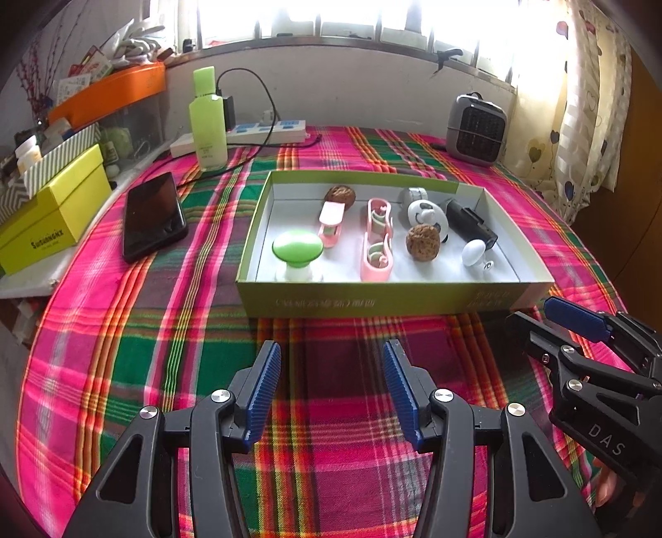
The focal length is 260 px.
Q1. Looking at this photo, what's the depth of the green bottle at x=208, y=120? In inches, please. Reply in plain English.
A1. Relative to the camera, the green bottle at x=208, y=120 sits at a depth of 10.2 inches.

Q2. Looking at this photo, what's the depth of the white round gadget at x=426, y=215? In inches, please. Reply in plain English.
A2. Relative to the camera, the white round gadget at x=426, y=215 sits at a depth of 8.2 inches.

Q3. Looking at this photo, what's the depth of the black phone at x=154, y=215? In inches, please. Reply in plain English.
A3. Relative to the camera, the black phone at x=154, y=215 sits at a depth of 8.7 inches.

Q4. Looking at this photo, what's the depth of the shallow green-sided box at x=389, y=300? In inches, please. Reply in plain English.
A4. Relative to the camera, the shallow green-sided box at x=389, y=300 sits at a depth of 5.9 inches.

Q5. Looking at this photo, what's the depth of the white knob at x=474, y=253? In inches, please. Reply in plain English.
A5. Relative to the camera, the white knob at x=474, y=253 sits at a depth of 7.4 inches.

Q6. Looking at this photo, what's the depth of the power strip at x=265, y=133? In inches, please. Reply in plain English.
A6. Relative to the camera, the power strip at x=265, y=133 sits at a depth of 14.3 inches.

